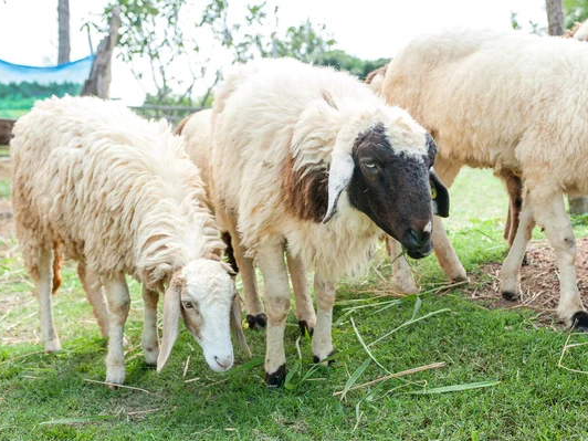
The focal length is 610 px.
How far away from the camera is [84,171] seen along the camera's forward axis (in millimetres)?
4172

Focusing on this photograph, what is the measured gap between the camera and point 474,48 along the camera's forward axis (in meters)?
4.71

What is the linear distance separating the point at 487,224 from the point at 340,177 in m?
5.06

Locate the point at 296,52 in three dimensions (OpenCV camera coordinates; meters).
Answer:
(0.06, -3.87, 13.99)

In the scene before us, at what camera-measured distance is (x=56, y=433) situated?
3439 millimetres

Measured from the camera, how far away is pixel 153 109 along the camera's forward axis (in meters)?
14.1

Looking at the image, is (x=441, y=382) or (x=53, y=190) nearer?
(x=441, y=382)

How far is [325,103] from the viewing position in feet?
11.8

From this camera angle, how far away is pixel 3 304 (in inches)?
243

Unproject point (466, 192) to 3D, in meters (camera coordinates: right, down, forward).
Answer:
(3.47, -0.56, 12.15)

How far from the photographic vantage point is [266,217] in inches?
144

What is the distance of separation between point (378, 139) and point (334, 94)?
811mm

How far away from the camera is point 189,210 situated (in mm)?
3918

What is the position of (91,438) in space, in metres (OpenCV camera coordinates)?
(-1.12, 1.21, 3.38)

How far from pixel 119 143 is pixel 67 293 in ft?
9.41

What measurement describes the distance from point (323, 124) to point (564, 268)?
1938 mm

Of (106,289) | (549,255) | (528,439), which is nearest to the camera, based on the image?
(528,439)

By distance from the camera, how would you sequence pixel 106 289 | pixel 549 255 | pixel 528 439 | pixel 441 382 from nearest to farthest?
pixel 528 439 → pixel 441 382 → pixel 106 289 → pixel 549 255

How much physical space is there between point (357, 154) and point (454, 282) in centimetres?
217

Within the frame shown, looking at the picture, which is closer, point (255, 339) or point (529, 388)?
point (529, 388)

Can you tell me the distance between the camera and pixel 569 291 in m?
3.98

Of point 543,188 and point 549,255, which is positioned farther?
point 549,255

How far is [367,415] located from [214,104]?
2510mm
